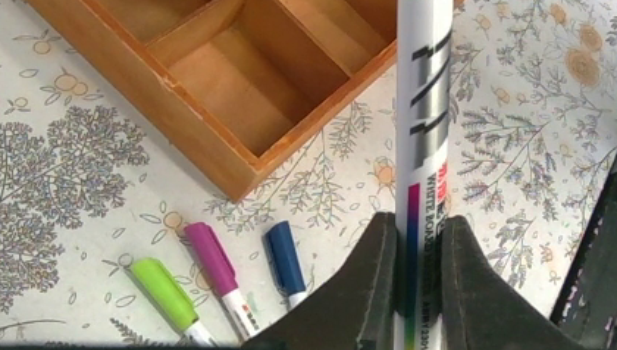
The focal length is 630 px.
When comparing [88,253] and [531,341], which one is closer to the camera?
[531,341]

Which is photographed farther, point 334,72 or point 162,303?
point 334,72

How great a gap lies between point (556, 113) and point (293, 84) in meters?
0.229

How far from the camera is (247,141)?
1.287 ft

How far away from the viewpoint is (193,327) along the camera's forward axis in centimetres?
34.3

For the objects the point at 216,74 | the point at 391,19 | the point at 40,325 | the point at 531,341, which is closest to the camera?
the point at 531,341

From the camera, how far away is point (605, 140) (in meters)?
0.507

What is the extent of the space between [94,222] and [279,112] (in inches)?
4.87

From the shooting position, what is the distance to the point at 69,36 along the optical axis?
14.85 inches

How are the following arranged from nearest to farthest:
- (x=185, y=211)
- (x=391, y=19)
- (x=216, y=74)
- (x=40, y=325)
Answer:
(x=40, y=325) → (x=185, y=211) → (x=216, y=74) → (x=391, y=19)

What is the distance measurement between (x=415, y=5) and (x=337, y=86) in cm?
28.6

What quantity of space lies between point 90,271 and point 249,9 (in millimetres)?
176

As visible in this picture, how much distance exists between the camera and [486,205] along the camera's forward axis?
440mm

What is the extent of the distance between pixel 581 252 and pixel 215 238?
273 millimetres

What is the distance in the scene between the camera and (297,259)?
0.368m

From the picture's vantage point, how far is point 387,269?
0.349 ft

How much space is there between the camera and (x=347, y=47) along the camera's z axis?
44.5 cm

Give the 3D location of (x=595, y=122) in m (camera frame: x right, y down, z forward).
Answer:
(0.247, -0.045, 0.512)

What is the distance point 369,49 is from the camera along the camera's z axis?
0.450 meters

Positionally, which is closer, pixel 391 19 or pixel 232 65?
pixel 232 65

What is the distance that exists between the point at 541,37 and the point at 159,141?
0.339 meters

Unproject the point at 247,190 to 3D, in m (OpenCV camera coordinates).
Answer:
(-0.031, 0.008, 0.358)

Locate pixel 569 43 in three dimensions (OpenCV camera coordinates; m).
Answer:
(0.235, -0.119, 0.538)
